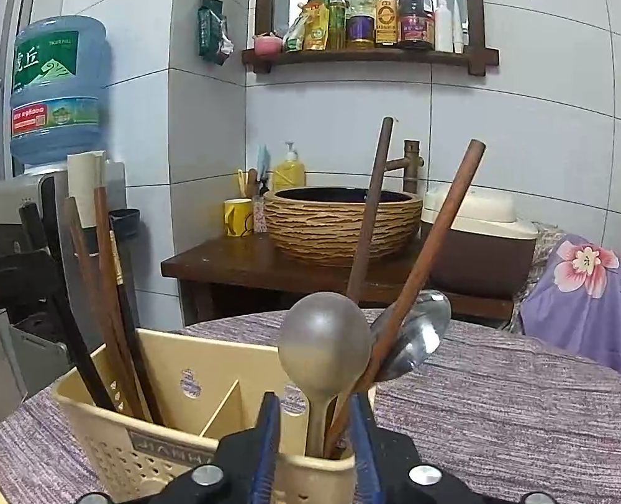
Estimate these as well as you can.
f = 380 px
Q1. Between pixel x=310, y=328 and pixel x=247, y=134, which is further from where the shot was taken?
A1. pixel x=247, y=134

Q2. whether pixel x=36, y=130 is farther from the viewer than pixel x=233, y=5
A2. no

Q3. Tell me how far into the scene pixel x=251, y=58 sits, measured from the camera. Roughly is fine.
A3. 1.10 metres

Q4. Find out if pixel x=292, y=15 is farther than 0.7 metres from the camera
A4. yes

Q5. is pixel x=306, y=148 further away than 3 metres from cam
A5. no

